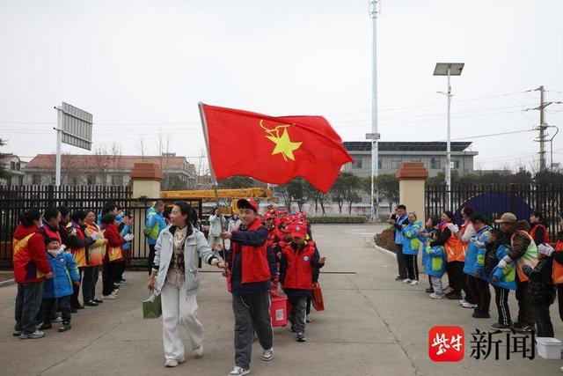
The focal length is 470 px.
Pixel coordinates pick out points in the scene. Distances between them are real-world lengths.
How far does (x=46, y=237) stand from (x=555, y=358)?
666cm

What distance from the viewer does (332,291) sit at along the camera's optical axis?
32.5ft

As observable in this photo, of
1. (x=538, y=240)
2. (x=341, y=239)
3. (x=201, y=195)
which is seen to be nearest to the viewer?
(x=538, y=240)

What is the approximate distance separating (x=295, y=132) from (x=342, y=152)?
0.73 metres

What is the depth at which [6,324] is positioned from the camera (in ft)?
23.5

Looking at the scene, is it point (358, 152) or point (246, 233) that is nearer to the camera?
point (246, 233)

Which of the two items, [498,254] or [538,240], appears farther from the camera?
[538,240]

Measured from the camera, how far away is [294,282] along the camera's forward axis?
6277 mm

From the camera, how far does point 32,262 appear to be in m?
6.23

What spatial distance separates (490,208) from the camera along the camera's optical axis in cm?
1317

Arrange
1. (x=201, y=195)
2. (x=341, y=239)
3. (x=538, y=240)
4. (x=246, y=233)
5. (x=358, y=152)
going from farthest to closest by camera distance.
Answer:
1. (x=358, y=152)
2. (x=201, y=195)
3. (x=341, y=239)
4. (x=538, y=240)
5. (x=246, y=233)

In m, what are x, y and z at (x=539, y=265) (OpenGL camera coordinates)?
(3.08, -0.92, -5.59)

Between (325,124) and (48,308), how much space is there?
188 inches

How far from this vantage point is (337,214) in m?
50.2

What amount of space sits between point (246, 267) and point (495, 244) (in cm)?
400

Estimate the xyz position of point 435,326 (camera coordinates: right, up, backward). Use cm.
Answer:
(232, -208, -705)

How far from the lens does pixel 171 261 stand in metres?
5.45

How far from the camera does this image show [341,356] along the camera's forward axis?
5559mm

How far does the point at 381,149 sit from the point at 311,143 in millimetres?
65548

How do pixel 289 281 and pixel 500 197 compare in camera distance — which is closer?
pixel 289 281

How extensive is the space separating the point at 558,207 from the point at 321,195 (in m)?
38.0

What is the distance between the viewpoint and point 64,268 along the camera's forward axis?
22.3ft

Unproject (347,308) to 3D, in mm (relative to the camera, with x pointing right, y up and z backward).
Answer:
(1151, -2116, -8234)
